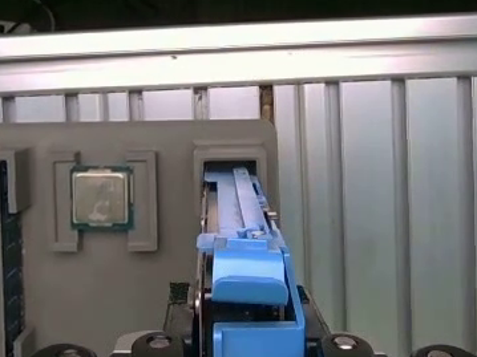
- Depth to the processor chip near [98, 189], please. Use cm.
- Roughly 30.5 centimetres from the viewpoint.
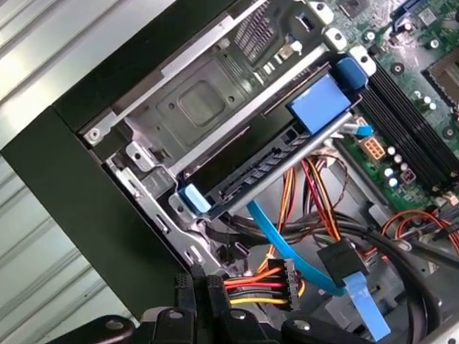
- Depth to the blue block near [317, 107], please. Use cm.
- Roughly 19.2 centimetres from the viewpoint.
